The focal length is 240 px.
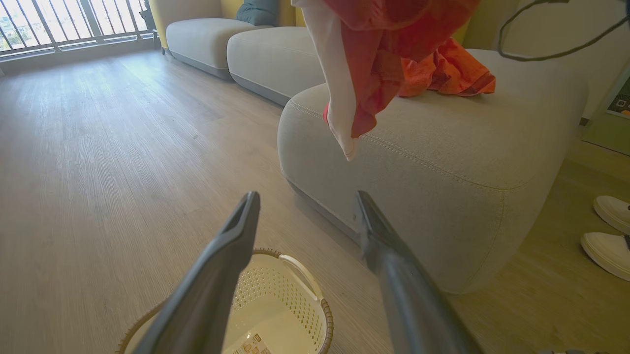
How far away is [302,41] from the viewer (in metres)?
1.160

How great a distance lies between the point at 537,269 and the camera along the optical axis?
1.995 feet

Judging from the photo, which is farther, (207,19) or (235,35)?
(207,19)

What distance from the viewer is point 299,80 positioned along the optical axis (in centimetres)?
113.2

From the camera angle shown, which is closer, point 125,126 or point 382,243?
point 382,243

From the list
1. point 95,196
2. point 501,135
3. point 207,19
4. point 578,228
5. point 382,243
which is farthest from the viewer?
point 207,19

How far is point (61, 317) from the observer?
1.631 feet

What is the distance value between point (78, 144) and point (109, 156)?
25.0cm

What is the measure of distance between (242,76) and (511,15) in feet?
5.169

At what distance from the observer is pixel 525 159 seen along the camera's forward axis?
0.376 m

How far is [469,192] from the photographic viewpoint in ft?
1.153

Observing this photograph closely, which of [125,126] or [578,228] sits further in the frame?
[125,126]

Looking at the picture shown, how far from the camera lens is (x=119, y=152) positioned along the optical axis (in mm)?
1031

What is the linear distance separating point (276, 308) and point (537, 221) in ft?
2.723

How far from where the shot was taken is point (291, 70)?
1.143 meters

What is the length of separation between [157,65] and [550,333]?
2.943m

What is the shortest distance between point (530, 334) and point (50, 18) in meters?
3.993

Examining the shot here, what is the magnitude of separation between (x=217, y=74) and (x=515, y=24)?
75.49 inches

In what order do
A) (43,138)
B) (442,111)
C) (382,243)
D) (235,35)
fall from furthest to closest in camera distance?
1. (235,35)
2. (43,138)
3. (442,111)
4. (382,243)

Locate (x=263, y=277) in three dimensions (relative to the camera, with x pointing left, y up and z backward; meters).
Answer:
(0.103, -0.224, -0.499)

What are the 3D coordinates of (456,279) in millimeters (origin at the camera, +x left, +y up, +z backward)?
(-250, -190, -413)

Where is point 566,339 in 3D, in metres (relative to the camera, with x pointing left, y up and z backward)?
(-0.540, -0.364, -0.472)

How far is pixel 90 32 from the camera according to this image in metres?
2.491
